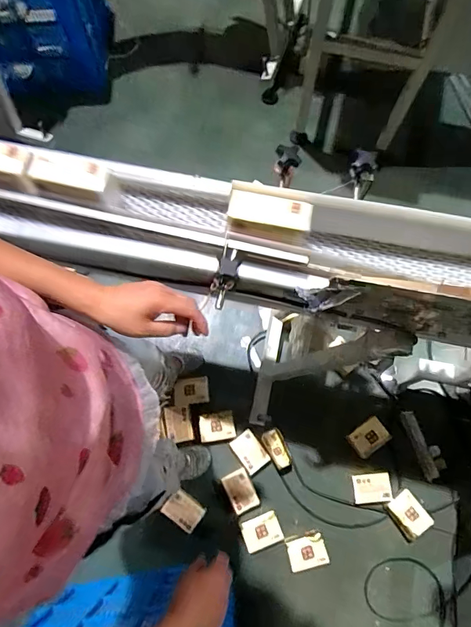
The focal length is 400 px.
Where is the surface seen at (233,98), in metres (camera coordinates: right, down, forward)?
(-0.009, -0.911, 1.684)

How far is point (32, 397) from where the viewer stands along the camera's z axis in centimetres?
26.6

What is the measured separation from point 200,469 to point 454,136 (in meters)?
1.730

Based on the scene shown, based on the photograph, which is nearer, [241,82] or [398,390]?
[398,390]

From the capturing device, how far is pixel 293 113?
167.0 cm

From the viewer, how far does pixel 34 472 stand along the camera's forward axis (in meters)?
0.249

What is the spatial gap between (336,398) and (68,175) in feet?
3.931

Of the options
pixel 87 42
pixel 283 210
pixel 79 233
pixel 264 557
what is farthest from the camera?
pixel 87 42

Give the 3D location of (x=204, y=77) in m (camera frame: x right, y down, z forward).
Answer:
(-0.132, -1.006, 1.692)

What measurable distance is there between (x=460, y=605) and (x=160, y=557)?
3.064 feet

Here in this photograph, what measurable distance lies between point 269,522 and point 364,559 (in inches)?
12.78

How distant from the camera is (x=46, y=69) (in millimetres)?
1530

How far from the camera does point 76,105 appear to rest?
5.195ft

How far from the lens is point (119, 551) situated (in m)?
1.254

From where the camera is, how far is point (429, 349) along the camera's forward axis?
57.16 inches

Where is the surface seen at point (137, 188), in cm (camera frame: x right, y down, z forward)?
(-17.0, -21.8, 69.3)

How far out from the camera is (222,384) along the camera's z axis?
1372 millimetres

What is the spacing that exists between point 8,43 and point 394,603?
2252 mm

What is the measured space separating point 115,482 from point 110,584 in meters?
1.036

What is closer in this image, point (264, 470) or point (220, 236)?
point (220, 236)

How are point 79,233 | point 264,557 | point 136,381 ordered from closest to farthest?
point 136,381, point 79,233, point 264,557

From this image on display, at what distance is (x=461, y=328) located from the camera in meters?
0.653

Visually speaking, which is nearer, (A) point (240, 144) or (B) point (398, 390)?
(B) point (398, 390)
